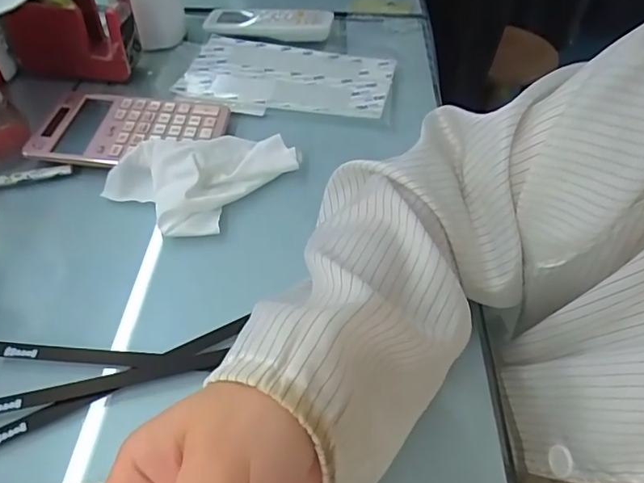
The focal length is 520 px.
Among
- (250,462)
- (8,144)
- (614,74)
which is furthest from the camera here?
(8,144)

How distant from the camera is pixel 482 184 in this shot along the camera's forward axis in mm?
319

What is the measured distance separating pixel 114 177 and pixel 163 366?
7.53 inches

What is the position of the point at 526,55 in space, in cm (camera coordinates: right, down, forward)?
(47.2, -43.3, 124.3)

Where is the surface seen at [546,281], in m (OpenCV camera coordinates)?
(0.136, 0.024, 0.326)

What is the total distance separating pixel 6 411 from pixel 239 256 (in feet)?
0.653

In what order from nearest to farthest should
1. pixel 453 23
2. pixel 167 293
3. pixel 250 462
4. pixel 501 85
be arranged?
pixel 250 462
pixel 167 293
pixel 453 23
pixel 501 85

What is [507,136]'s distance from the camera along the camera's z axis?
0.303 meters

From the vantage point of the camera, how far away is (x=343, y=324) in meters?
0.204

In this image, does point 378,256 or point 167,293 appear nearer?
point 378,256

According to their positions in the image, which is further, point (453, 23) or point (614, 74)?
point (453, 23)

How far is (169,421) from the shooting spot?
0.186 m

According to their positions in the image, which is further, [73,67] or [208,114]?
[73,67]

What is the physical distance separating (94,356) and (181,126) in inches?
9.68

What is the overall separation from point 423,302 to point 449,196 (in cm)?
9.3

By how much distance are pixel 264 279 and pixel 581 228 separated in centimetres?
24.9

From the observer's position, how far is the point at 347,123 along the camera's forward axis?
52.0 cm

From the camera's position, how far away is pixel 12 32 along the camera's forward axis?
53.7 cm

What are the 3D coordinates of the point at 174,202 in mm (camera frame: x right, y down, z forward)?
(-121, -32, 415)

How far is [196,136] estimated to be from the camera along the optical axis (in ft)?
1.598

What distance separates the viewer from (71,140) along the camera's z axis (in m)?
0.488

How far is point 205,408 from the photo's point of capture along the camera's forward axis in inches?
7.24

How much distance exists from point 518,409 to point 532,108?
0.186 meters
